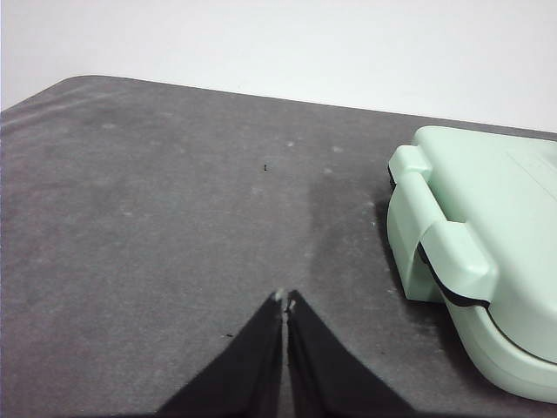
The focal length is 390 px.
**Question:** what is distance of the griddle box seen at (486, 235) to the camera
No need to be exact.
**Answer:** I'd estimate 23 cm.

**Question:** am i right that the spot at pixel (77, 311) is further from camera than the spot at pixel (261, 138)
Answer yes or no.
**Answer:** no

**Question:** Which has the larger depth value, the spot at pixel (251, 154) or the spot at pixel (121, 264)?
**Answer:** The spot at pixel (251, 154) sits farther back.

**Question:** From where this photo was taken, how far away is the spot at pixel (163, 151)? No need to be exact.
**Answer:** That's 46 cm.

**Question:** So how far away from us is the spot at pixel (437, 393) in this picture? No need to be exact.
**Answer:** Around 23 cm.

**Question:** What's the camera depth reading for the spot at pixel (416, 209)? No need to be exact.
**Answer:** It's roughly 28 cm from the lens.

